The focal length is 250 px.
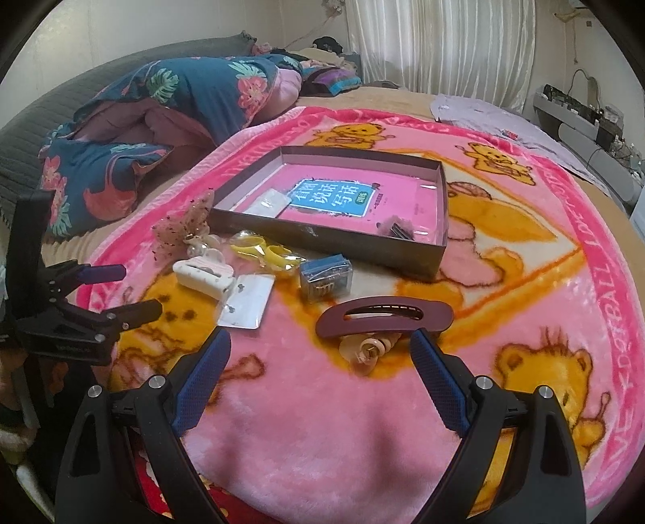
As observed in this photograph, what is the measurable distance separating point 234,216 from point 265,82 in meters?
0.560

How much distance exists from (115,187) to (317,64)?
1.916 metres

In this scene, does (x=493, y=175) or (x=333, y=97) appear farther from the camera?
(x=333, y=97)

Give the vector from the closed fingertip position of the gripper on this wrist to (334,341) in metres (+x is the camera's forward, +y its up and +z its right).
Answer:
(0.060, -0.024, 0.010)

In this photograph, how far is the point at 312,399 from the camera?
159 millimetres

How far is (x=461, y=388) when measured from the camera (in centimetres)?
6.8

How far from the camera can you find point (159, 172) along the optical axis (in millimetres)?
559

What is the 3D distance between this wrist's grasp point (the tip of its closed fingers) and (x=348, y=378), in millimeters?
64

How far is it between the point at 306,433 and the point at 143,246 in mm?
358

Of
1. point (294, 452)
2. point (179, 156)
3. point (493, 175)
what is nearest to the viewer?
point (294, 452)

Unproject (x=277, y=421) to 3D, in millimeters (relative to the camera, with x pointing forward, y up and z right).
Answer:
(150, -113, -31)

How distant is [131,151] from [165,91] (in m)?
0.163

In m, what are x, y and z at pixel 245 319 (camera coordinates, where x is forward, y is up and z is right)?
(0.197, -0.046, -0.063)

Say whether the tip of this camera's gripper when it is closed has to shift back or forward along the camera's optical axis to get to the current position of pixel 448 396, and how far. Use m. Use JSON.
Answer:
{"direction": "back", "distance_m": 0.057}

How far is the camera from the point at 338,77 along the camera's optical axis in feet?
3.685

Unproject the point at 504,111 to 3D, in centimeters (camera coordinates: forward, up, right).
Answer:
(104.3, 100.9, 121.4)

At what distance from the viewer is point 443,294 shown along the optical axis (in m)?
0.218

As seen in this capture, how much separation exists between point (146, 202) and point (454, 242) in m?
0.615

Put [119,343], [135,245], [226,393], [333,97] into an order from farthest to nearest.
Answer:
[333,97], [135,245], [119,343], [226,393]

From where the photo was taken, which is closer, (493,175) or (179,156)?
(493,175)

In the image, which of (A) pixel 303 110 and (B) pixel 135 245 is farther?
(A) pixel 303 110

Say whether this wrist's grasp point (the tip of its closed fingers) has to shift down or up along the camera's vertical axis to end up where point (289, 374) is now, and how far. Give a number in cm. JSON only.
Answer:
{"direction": "down", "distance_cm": 4.6}

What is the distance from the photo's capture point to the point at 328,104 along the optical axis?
0.939m

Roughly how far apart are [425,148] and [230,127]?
0.479m

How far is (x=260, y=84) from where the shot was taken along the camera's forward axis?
553mm

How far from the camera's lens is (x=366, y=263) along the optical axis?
0.831 feet

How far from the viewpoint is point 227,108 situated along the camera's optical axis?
19.81 inches
